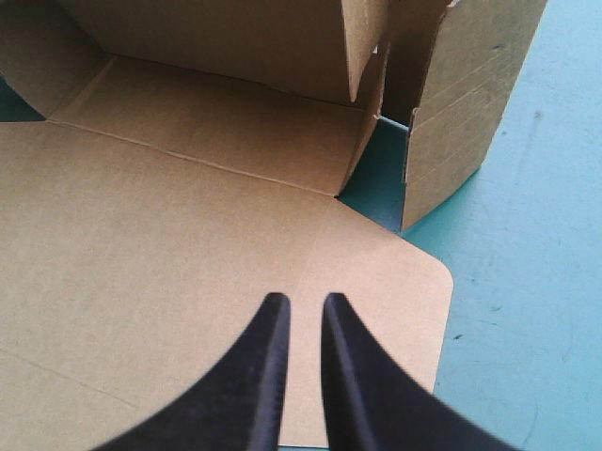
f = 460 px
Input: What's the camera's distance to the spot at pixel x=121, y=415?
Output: 27.8 centimetres
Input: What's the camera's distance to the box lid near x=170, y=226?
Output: 34.8 centimetres
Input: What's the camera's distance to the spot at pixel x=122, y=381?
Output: 28.8 centimetres
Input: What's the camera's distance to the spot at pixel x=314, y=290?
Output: 31.5 centimetres
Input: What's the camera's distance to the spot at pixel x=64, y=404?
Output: 28.3 centimetres
